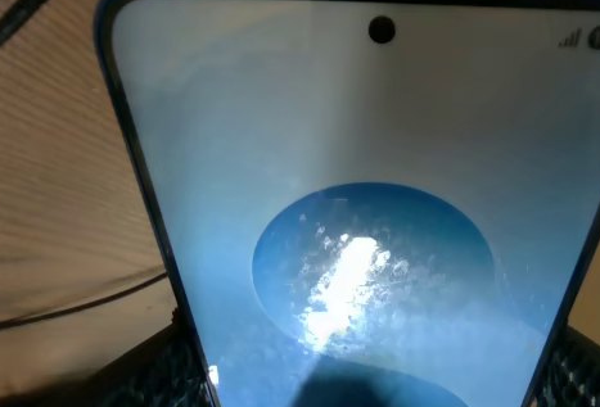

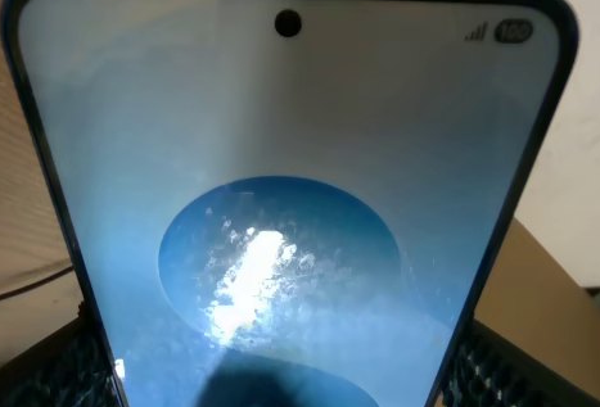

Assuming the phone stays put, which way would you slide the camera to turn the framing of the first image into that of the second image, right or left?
right

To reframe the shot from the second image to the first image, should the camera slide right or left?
left

